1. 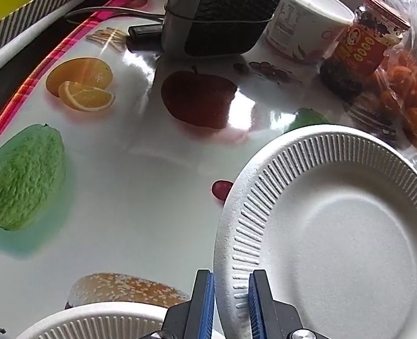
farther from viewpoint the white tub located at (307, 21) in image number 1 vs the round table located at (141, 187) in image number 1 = white tub
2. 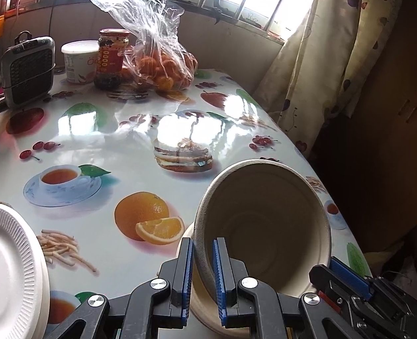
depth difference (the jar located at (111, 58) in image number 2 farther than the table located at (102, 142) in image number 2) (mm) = 61
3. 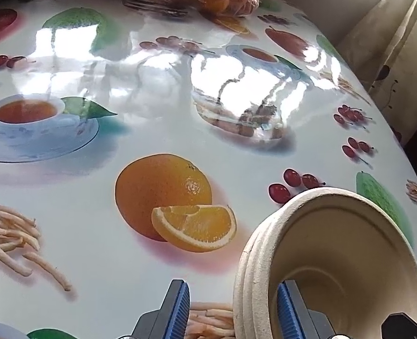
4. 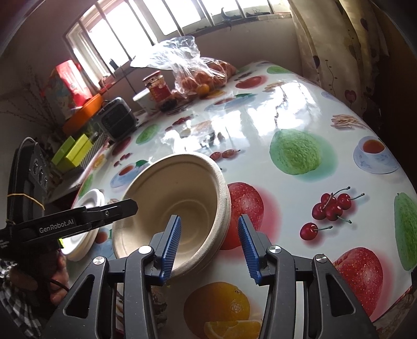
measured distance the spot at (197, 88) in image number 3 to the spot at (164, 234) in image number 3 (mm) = 150
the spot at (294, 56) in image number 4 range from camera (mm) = 491
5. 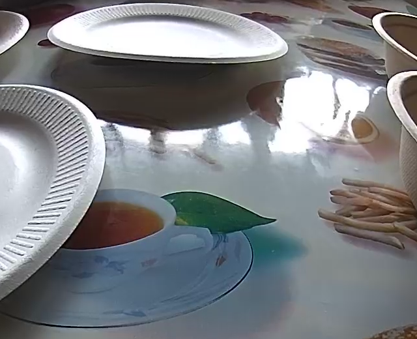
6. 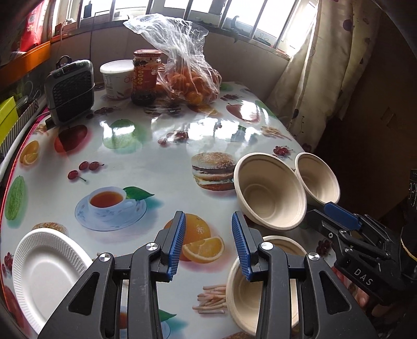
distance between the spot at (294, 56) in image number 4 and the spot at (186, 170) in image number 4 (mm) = 749
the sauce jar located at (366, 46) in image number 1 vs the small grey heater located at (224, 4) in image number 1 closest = small grey heater
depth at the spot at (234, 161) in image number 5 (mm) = 194
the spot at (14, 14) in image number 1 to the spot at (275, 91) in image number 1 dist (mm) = 326
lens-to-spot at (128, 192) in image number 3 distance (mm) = 176
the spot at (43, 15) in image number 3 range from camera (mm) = 260
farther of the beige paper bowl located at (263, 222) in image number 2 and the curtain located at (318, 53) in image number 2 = curtain
